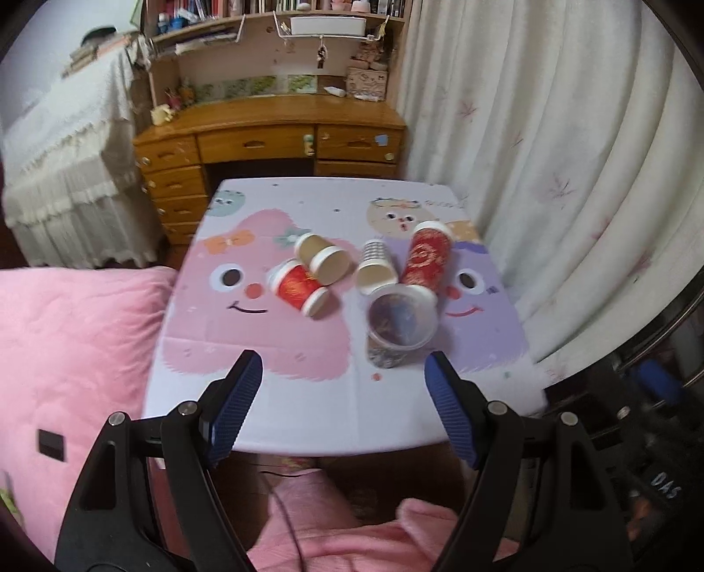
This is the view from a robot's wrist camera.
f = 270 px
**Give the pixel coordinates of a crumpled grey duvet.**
I can't tell, because I don't see any crumpled grey duvet.

**Is there a short red cup in this image?**
Yep.

